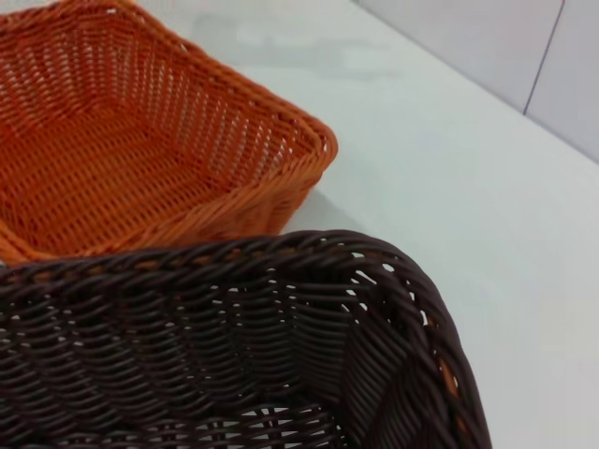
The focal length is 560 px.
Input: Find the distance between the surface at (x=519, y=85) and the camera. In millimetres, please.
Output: Around 575 mm.
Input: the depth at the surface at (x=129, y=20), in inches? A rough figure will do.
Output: That's 19 in.
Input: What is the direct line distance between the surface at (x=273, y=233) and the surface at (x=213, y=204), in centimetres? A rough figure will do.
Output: Around 9 cm, point to point.
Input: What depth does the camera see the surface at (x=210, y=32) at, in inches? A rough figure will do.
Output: 27 in or so.
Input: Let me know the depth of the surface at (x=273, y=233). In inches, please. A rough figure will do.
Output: The surface at (x=273, y=233) sits about 15 in away.
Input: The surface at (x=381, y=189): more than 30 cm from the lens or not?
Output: Yes
